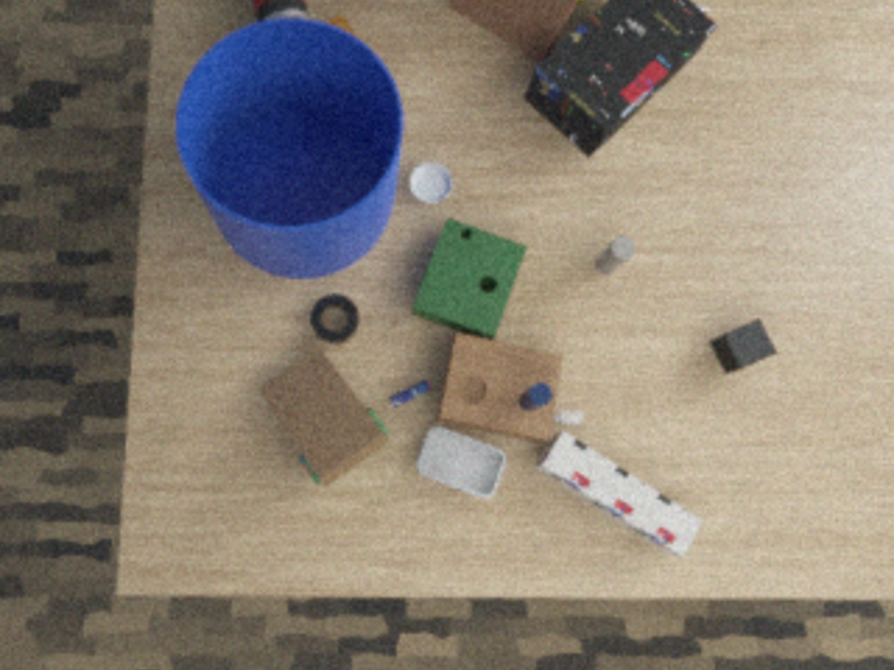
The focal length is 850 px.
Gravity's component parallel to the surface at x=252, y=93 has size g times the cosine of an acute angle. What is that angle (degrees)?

1

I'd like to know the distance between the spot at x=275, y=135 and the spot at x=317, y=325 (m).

0.25

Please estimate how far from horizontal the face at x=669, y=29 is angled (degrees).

0

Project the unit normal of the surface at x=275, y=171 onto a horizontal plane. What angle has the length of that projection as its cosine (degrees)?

90

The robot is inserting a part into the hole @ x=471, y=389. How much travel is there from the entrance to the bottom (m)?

0.01

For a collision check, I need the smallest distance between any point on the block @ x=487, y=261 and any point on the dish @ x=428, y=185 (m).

0.03

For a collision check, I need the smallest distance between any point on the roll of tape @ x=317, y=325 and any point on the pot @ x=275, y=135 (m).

0.03

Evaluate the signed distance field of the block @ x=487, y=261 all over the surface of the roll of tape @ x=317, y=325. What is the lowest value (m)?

0.06

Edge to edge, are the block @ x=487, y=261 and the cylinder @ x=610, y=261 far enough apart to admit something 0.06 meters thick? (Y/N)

Y

